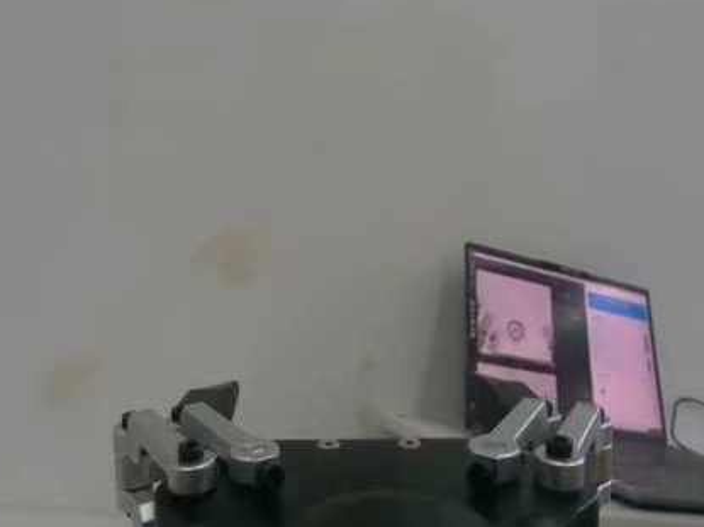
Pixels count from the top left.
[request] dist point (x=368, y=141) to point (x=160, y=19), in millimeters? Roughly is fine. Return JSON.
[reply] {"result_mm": 315}
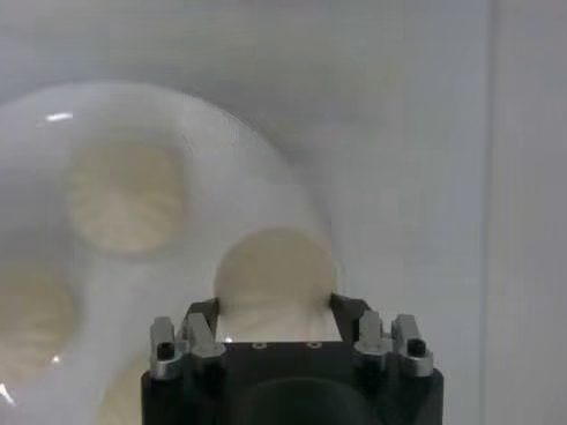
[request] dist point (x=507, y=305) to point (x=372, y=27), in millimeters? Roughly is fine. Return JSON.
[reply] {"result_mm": 315}
